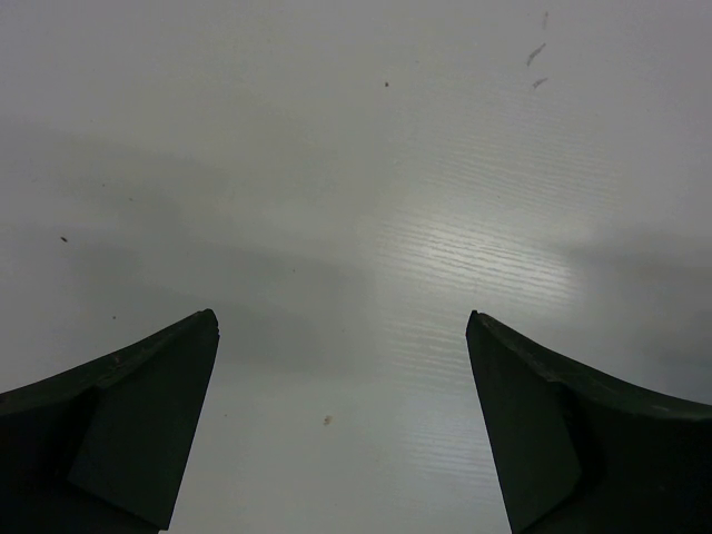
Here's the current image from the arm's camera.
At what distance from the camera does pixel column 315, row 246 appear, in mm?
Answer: 266 millimetres.
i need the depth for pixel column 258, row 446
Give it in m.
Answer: 0.274 metres.
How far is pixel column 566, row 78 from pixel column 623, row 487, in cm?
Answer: 26.9 centimetres.
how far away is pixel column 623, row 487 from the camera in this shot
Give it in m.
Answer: 0.064 metres.
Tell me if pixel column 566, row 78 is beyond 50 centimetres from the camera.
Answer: No.
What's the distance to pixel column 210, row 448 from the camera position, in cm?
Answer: 27.2 centimetres.
